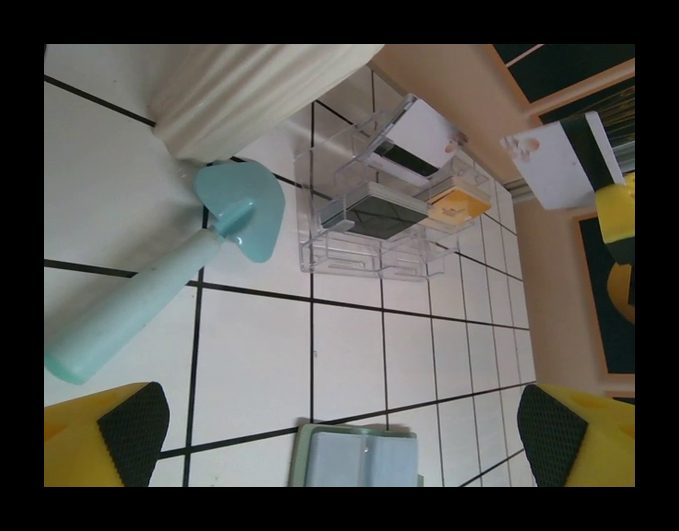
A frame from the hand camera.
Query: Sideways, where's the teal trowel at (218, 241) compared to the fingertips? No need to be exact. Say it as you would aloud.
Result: seventy-four millimetres to the left
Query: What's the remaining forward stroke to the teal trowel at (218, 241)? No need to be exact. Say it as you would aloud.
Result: one hundred thirty-six millimetres
